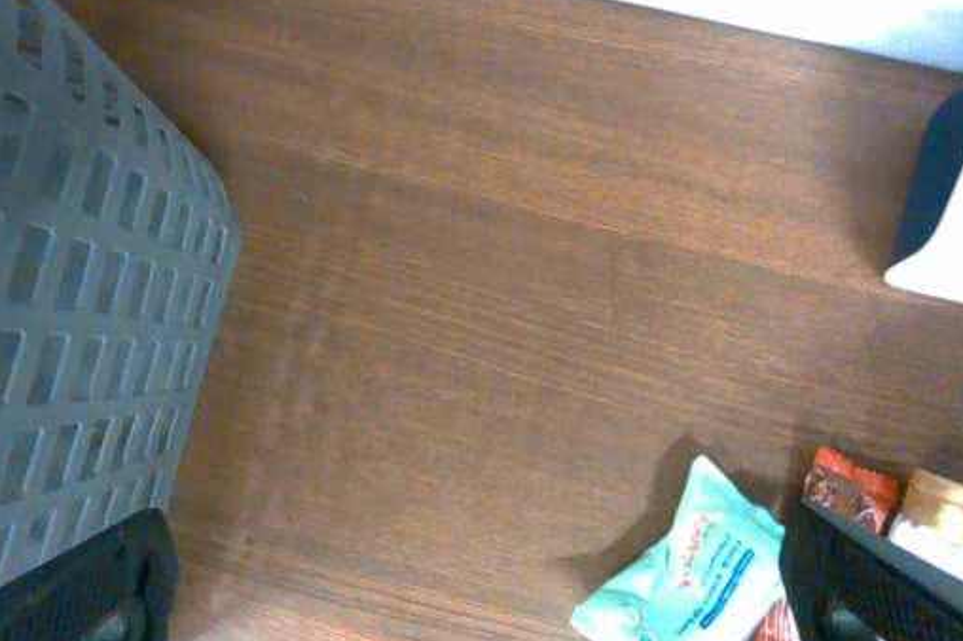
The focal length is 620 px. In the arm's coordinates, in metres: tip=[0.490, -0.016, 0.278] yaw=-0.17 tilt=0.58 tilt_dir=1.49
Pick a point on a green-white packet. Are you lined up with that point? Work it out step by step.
Green-white packet: at (677, 607)
Going straight down, the gripper lands at: (507, 433)
Offset right in the picture: about 0.096 m
Offset up in the picture: about -0.094 m
Picture right, in the arm's axes = (cos(yaw), sin(yaw)) = (cos(-0.17), sin(-0.17)) = (0.986, -0.169)
Picture up, in the arm's axes = (-sin(yaw), cos(yaw)) = (0.169, 0.986)
Move = offset right * picture right + offset up * picture up = 0.096 * (0.986, -0.169) + (-0.094) * (0.169, 0.986) = (0.079, -0.109) m
Target = tip + move = (0.490, -0.016) + (0.079, -0.109) = (0.569, -0.125) m
Length of the move = sqrt(0.079^2 + (-0.109)^2) = 0.135 m
Lined up (within 0.02 m)? 0.135 >= 0.02, so no
